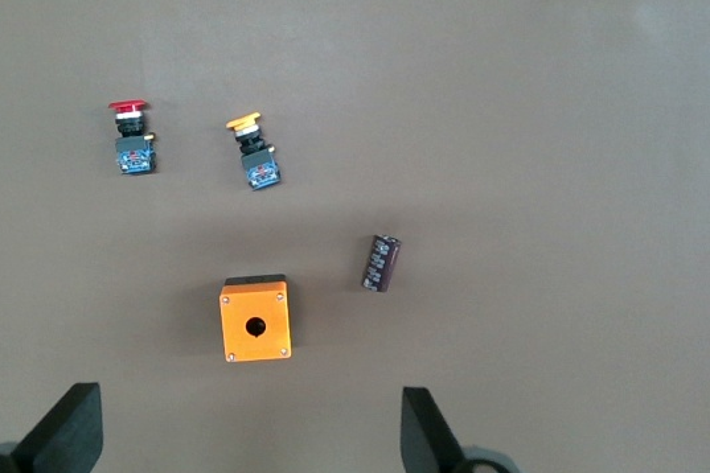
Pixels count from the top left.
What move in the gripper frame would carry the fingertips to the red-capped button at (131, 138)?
Left 156 millimetres, then up 95 millimetres, then forward 402 millimetres
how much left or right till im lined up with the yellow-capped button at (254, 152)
Left 24 millimetres
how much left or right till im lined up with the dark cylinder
Right 117 millimetres
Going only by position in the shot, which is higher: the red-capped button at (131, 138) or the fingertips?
The red-capped button at (131, 138)
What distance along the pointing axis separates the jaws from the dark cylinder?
417 millimetres
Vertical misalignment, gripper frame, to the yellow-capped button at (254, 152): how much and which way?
Up 80 millimetres
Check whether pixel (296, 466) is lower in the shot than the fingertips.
Yes
